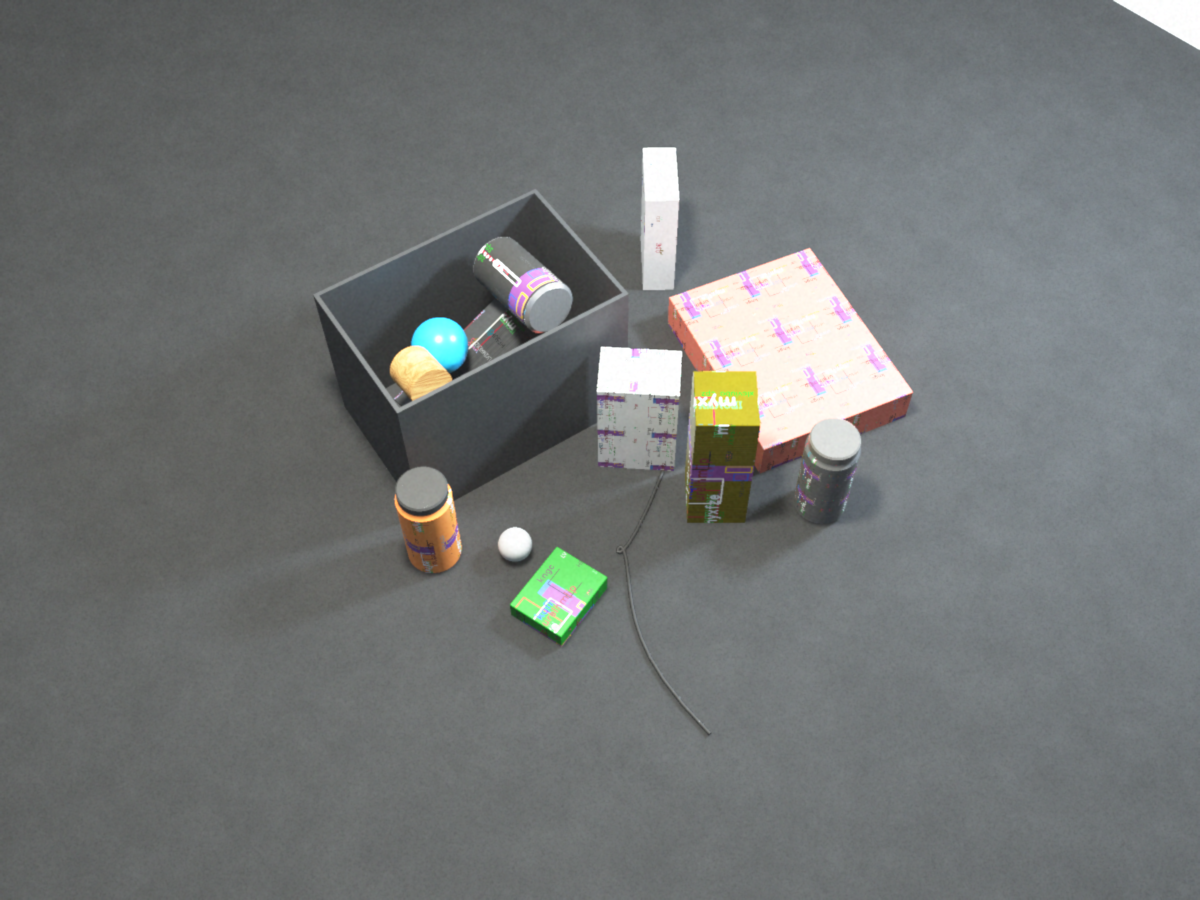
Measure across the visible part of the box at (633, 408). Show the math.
Real span ≈ 9.3 cm
Edges: (597, 406), (677, 411)
Span in pixels = √((677 - 597)² + (411 - 406)²) = 80 px
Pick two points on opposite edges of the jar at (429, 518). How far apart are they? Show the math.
Real span ≈ 6.1 cm
Edges: (401, 526), (454, 513)
Span in pixels = √((454 - 401)² + (526 - 513)²) = 55 px
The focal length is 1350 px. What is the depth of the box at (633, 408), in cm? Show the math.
Depth = focal length × real span / span in pixels = 1350 × 9.3 / 80 = 156.9 cm
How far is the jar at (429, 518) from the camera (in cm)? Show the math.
Depth = focal length × real span / span in pixels = 1350 × 6.1 / 55 = 149.7 cm
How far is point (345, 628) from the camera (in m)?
1.547
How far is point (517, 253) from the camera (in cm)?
158.0
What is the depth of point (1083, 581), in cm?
157.4
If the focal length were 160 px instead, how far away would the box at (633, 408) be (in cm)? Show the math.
Depth = focal length × real span / span in pixels = 160 × 9.3 / 80 = 18.6 cm
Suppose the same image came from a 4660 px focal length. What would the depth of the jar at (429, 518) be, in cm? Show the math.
Depth = focal length × real span / span in pixels = 4660 × 6.1 / 55 = 516.8 cm
